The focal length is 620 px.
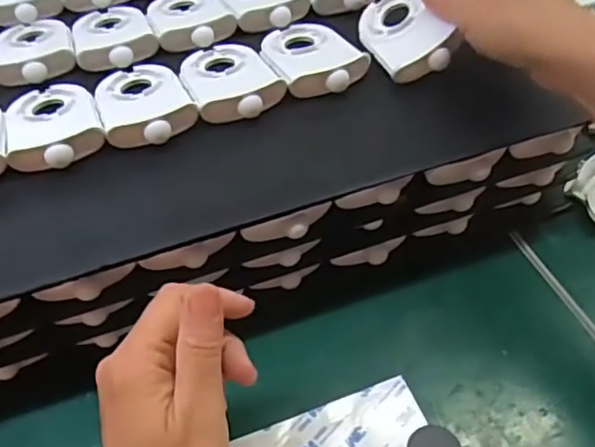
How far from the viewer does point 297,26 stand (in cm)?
46.5

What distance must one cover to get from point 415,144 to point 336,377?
0.151 metres

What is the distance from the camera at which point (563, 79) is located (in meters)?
0.333

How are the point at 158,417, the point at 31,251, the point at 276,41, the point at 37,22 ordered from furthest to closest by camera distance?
1. the point at 37,22
2. the point at 276,41
3. the point at 31,251
4. the point at 158,417

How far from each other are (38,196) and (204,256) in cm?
10.8

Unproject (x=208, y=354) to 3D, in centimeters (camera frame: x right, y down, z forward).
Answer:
(-4.0, 5.8, 27.5)

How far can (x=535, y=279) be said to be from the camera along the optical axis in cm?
41.4

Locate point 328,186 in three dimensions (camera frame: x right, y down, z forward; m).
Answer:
(0.019, -0.022, 0.373)

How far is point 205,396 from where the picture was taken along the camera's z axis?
0.271 meters

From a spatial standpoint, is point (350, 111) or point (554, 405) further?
point (350, 111)

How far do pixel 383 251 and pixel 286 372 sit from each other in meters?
0.104

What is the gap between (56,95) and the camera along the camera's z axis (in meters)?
0.430

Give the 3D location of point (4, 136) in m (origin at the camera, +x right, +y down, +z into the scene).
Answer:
(-0.186, -0.055, 0.393)

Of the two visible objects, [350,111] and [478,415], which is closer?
[478,415]

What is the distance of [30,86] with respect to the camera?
0.443 meters

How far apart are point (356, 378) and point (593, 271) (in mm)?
178

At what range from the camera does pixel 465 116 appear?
1.325ft

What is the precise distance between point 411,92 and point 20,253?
10.28 inches

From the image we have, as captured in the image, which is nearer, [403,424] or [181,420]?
[181,420]

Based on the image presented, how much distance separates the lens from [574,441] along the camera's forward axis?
0.334 metres

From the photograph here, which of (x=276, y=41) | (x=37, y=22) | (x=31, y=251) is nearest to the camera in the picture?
(x=31, y=251)

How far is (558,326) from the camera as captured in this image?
15.30 inches

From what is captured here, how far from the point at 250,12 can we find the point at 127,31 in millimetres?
96
